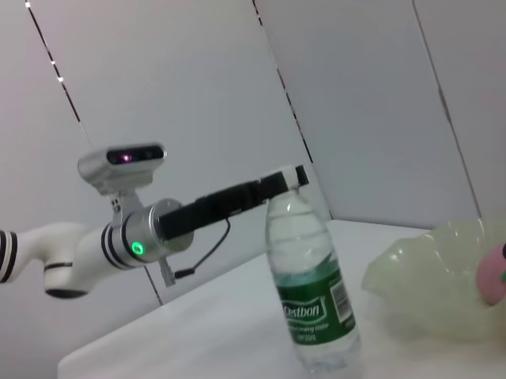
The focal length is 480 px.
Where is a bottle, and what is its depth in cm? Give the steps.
Location: (301, 254)
Endpoints: (278, 290), (340, 272)
Apparent size = sqrt((340 - 278)**2 + (290 - 272)**2) = 65 px
Physical size ~ 5.8 cm
Depth = focal length * physical size / apparent size = 480 * 5.8 / 65 = 42.8 cm
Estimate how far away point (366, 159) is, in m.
0.853
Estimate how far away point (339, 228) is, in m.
0.967
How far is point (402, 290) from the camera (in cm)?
55.8
